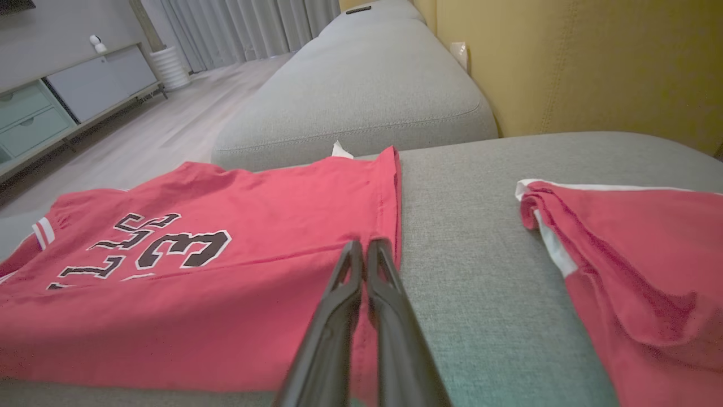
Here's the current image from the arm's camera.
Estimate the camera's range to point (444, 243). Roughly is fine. 0.19 m
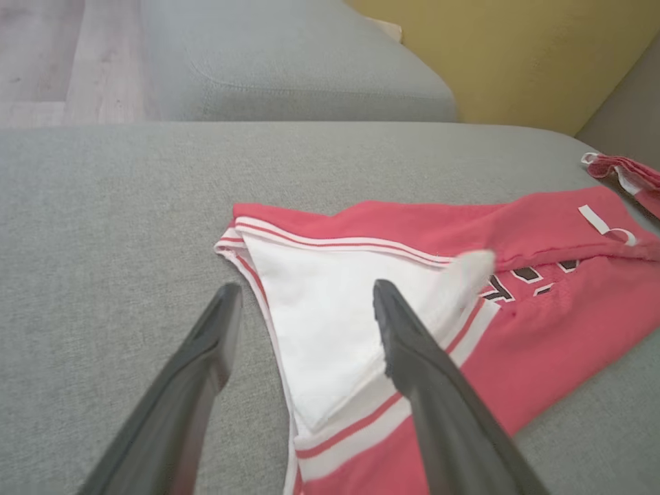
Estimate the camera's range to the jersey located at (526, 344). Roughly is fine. 0.21 m
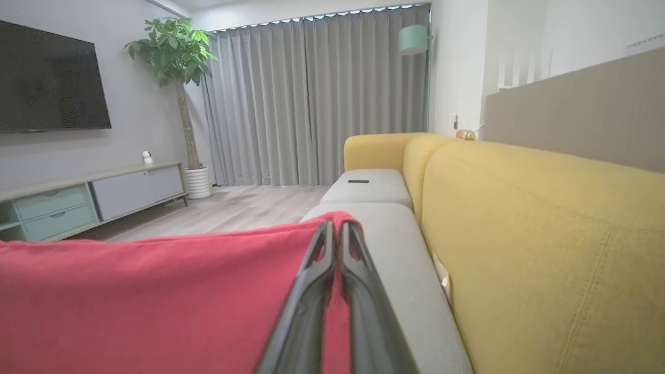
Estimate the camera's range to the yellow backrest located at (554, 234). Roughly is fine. 0.32 m
